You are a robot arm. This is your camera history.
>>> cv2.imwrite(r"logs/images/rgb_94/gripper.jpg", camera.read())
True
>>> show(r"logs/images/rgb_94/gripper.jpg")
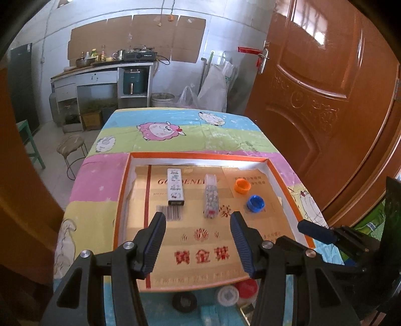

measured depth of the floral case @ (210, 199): 23.3 centimetres
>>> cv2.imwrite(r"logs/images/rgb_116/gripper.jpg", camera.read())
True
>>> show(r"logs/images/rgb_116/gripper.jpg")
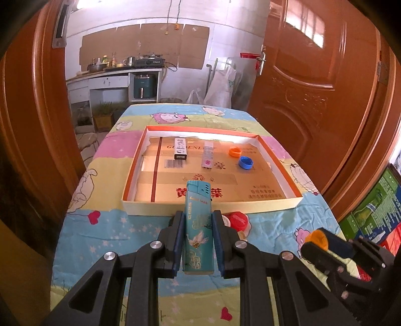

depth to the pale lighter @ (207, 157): 29.0 centimetres
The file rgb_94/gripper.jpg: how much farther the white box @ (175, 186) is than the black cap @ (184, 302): 11.6 centimetres
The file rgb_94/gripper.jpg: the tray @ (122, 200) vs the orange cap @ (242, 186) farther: the orange cap
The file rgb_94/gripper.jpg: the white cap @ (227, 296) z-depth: 14.5 centimetres
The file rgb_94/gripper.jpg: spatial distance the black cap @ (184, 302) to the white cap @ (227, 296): 5.3 centimetres
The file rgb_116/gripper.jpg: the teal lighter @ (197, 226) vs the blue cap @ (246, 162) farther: the blue cap
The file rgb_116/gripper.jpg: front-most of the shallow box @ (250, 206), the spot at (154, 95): the shallow box @ (250, 206)
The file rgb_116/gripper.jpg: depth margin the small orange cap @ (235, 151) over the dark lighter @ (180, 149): 4.9 centimetres
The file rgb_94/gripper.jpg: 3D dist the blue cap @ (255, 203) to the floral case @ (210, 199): 9.0 centimetres
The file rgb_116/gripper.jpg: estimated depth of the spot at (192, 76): 174.4 centimetres
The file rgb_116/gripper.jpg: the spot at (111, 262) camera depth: 6.0 centimetres
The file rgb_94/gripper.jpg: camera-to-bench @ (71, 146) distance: 82.5 centimetres
